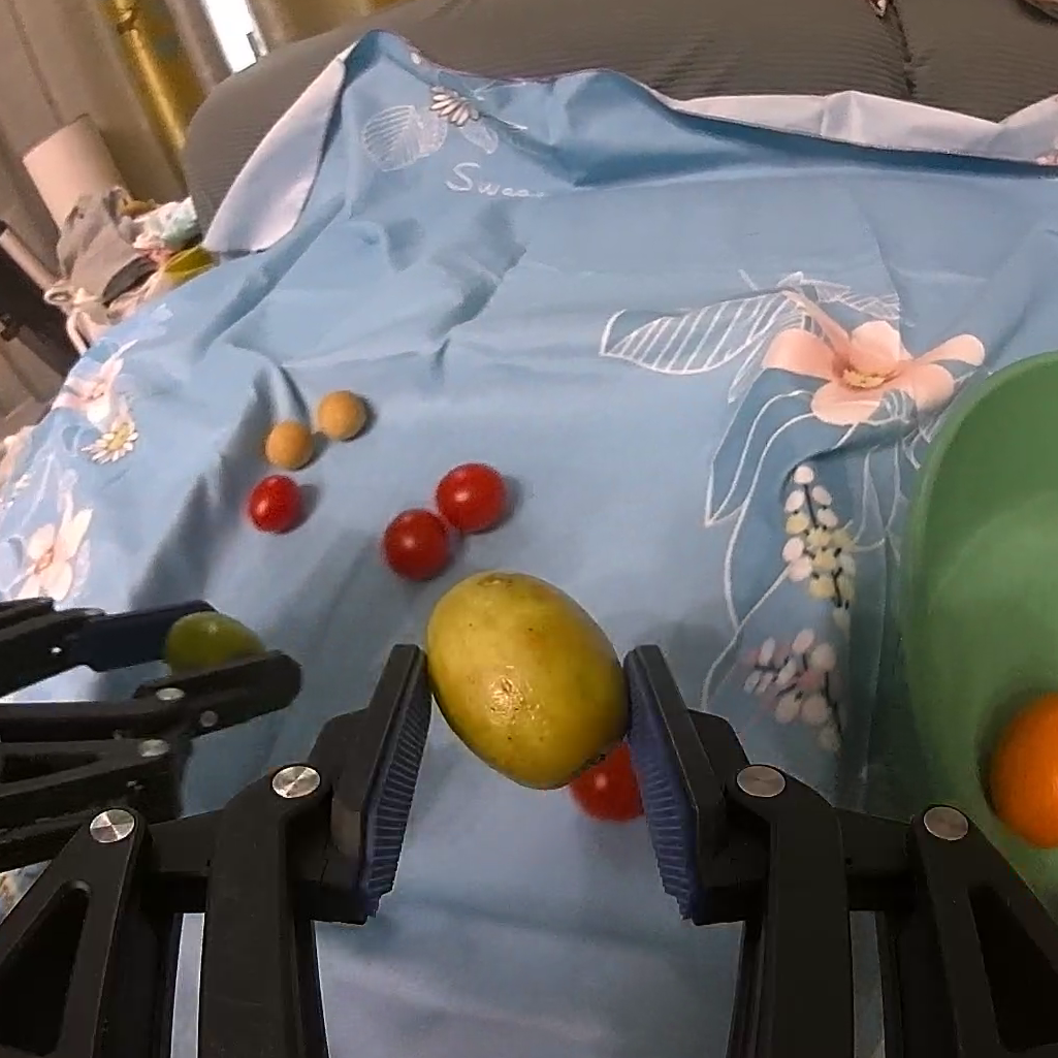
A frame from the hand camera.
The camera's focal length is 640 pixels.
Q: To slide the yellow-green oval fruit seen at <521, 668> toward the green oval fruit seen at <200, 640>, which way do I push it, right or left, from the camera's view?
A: left
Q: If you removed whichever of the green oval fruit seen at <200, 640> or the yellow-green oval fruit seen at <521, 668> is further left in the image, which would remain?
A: the yellow-green oval fruit
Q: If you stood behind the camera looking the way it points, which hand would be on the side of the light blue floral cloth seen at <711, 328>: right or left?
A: right
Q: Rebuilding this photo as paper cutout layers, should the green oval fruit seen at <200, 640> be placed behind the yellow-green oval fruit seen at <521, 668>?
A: yes
